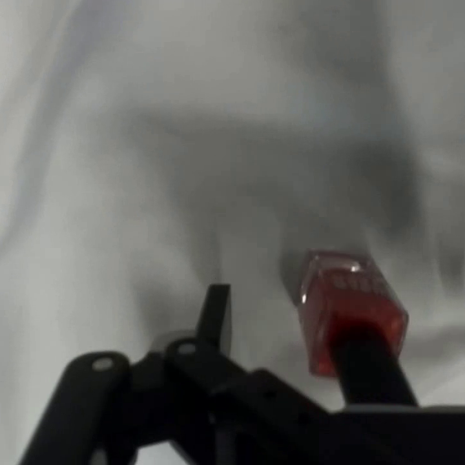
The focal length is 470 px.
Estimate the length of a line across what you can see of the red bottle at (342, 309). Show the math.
Actual span ≈ 3.4 cm
Edge pixels: (299, 318), (396, 298)
Apparent span = √((396 - 299)² + (318 - 298)²) = 99 px
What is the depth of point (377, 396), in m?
0.115
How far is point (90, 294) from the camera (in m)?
0.179
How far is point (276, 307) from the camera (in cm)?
18.3
